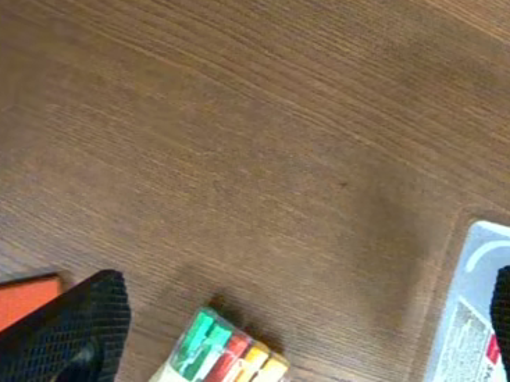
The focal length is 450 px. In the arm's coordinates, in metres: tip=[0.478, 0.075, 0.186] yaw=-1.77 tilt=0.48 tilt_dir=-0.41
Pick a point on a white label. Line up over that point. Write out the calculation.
White label: pixel (471, 354)
Going straight down, the gripper lands at: (279, 189)
Gap right in the picture ≈ 0.103 m
Gap up in the picture ≈ -0.083 m
Picture right, in the arm's axes = (cos(yaw), sin(yaw)) = (cos(-1.77), sin(-1.77)) = (-0.198, -0.980)
Picture up, in the arm's axes = (-sin(yaw), cos(yaw)) = (0.980, -0.198)
Move = gap right × picture right + gap up × picture up = 0.103 × (-0.198, -0.980) + (-0.083) × (0.980, -0.198) = (-0.102, -0.085) m
Goal = tip + move = (0.478, 0.075) + (-0.102, -0.085) = (0.376, -0.010) m
Distance to move = √((-0.102)² + (-0.085)²) = 0.133 m
Lined up already (within 0.02 m)? 0.133 ≥ 0.02, so no
